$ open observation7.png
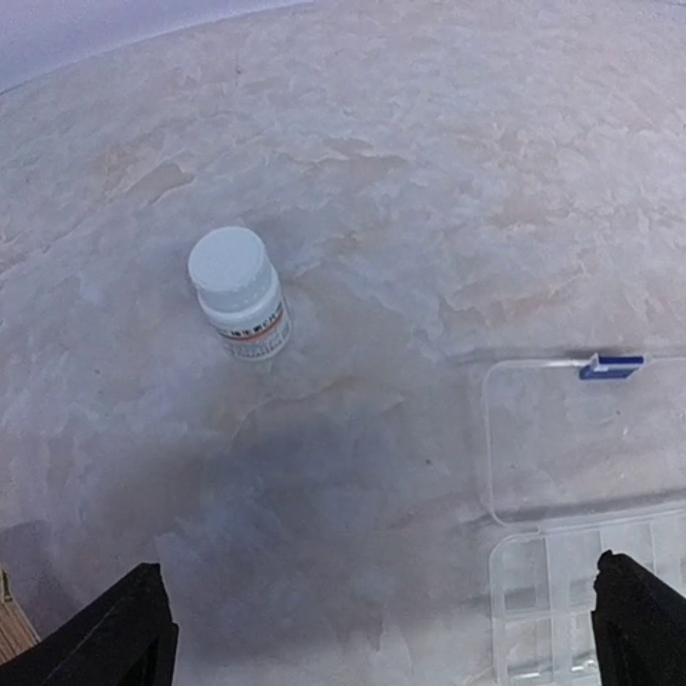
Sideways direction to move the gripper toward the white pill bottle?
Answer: Left
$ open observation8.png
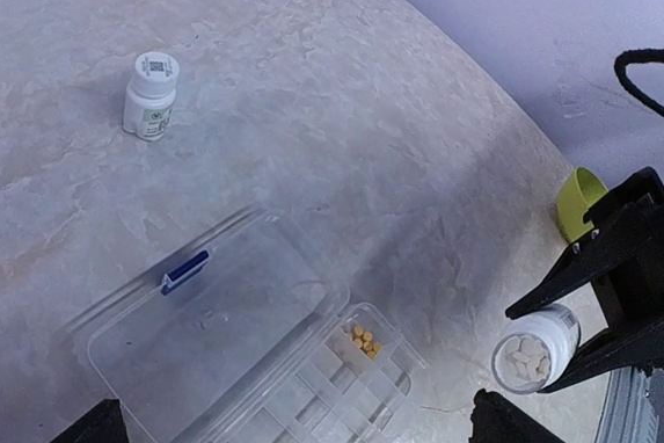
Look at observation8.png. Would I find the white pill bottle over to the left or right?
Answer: Right
